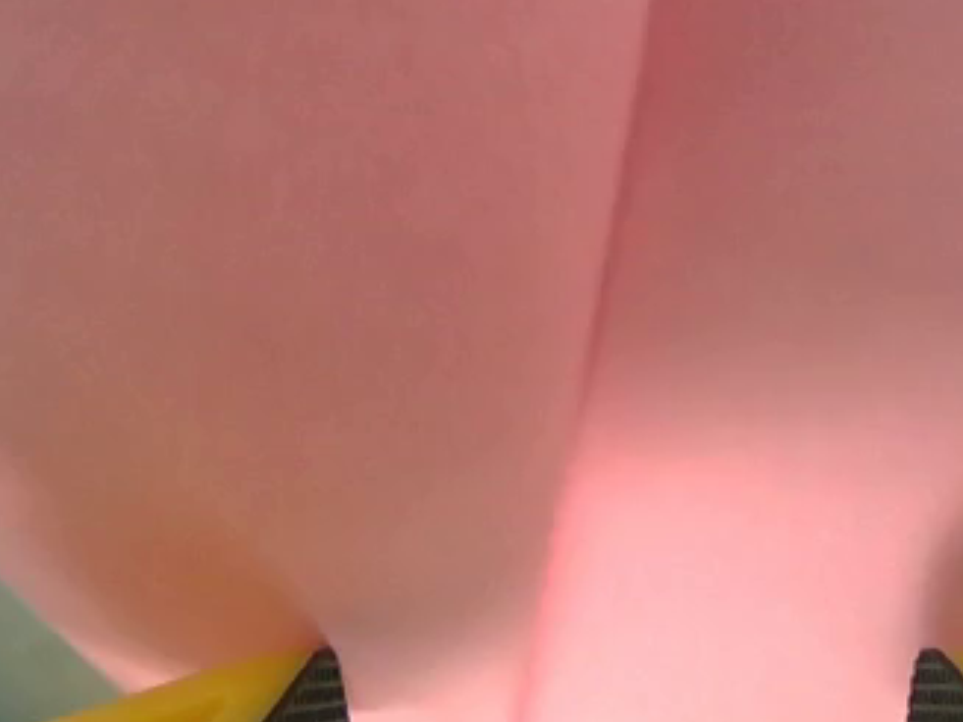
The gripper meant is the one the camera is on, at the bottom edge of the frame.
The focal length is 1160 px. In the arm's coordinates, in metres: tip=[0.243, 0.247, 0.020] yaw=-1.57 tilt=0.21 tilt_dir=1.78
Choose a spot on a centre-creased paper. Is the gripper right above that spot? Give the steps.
Centre-creased paper: pixel (625, 148)
Going straight down, the gripper lands at: (651, 616)
Offset right in the image: about -0.001 m
Offset up in the image: about 0.045 m
Image right, in the arm's axes = (cos(yaw), sin(yaw)) = (cos(-1.57), sin(-1.57)) = (0.001, -1.000)
Image up, in the arm's axes = (-sin(yaw), cos(yaw)) = (1.000, 0.001)
Move = offset right * image right + offset up * image up = -0.001 * (0.001, -1.000) + 0.045 * (1.000, 0.001) = (0.045, 0.001) m
Goal = tip + move = (0.243, 0.247) + (0.045, 0.001) = (0.288, 0.248) m
Length of the move = sqrt(0.045^2 + 0.001^2) = 0.045 m
Lined up (within 0.02 m)? 0.045 >= 0.02, so no
